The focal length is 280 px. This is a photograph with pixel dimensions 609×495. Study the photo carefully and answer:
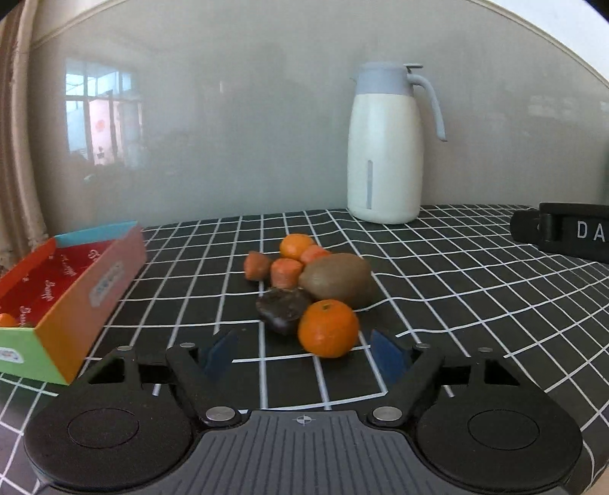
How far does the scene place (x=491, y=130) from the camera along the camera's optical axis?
1.610 feet

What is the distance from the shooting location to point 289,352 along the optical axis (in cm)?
20.0

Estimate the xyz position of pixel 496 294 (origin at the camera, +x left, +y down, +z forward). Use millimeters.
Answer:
(-199, 32, 247)

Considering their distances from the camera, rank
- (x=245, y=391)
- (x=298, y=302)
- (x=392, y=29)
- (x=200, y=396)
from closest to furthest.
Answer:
1. (x=200, y=396)
2. (x=245, y=391)
3. (x=298, y=302)
4. (x=392, y=29)

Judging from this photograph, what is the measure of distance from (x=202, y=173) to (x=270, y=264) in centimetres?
30.0

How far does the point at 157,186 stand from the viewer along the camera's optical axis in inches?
18.91

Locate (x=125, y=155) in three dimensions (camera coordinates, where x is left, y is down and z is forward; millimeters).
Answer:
(349, -212, 446)

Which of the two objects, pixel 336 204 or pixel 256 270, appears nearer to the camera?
pixel 256 270

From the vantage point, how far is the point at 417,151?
392mm

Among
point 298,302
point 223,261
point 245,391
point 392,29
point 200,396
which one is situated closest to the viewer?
point 200,396

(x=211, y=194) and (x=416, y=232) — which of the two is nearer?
(x=416, y=232)

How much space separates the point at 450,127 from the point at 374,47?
225 mm

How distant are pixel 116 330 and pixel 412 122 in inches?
18.08

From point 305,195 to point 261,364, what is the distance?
1.264 feet

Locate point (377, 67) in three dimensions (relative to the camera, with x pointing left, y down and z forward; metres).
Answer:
(-0.108, -0.290, 0.340)

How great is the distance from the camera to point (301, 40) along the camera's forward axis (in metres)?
0.398

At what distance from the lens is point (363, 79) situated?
1.196ft

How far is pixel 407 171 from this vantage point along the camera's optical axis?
397 millimetres

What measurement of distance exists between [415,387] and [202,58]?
22.10 inches

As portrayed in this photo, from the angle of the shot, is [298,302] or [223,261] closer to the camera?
[298,302]

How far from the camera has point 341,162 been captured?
50.1 cm

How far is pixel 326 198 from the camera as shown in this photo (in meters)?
0.524

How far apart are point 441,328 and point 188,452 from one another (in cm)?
21.4
